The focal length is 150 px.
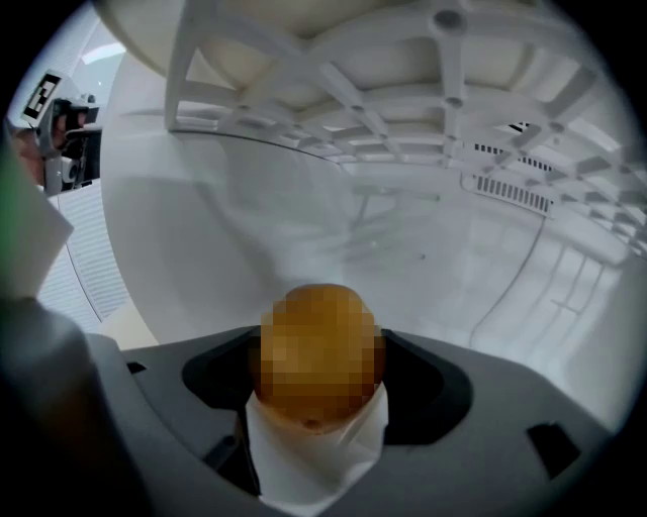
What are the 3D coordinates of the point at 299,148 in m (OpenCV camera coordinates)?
(-0.019, -0.085, 0.104)

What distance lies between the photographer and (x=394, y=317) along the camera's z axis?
0.18 meters

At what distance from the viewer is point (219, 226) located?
86 millimetres

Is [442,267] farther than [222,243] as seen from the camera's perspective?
Yes

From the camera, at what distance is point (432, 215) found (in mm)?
128

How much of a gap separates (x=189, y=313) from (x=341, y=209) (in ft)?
0.57

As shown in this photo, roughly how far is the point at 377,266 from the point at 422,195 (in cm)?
9.3

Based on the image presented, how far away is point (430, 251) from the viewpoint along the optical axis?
13.8 cm

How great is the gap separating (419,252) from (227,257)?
17.3 cm

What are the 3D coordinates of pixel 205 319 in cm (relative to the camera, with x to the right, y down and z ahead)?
(-8.8, 4.7, 9.4)

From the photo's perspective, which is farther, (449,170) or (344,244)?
(344,244)

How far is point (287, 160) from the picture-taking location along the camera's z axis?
0.10 metres

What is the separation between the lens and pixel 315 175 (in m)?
0.13

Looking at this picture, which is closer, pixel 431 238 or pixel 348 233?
pixel 431 238

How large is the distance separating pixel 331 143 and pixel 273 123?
0.04 m

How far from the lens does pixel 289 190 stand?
11.6 centimetres

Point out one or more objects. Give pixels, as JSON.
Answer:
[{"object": "rack", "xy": [404, 81]}, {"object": "fridge", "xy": [486, 264]}, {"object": "plate", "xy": [317, 459]}]

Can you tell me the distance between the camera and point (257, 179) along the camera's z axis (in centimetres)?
9.4
